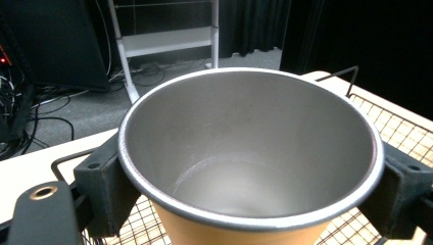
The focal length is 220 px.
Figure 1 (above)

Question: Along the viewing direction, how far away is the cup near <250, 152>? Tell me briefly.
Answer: 5.0 inches, roughly.

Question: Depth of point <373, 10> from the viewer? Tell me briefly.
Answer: 39.7 inches.

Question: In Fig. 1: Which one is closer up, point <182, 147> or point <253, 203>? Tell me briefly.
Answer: Point <182, 147> is nearer the lens.

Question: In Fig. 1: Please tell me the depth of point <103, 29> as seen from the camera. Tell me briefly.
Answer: Approximately 62.6 inches.

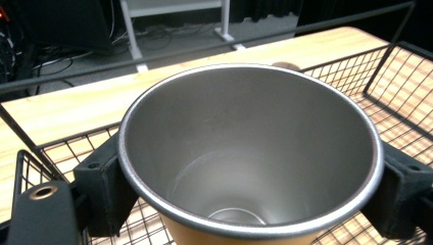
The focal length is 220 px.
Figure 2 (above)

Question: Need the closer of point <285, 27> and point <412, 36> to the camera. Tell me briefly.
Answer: Point <412, 36> is nearer.

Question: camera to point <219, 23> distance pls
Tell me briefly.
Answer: Roughly 78.9 inches.

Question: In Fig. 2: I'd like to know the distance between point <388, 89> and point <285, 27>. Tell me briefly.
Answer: Around 75.4 inches, point to point.

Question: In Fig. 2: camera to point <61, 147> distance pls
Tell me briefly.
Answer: The depth is 9.0 inches.

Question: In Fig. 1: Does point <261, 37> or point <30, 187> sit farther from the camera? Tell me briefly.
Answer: Point <261, 37> is further away.

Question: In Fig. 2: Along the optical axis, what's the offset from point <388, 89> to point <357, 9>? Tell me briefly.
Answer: My estimate is 30.9 inches.

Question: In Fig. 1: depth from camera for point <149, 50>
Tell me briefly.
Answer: About 63.9 inches.

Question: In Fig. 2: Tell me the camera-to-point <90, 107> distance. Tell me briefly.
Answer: I'd say 10.8 inches.

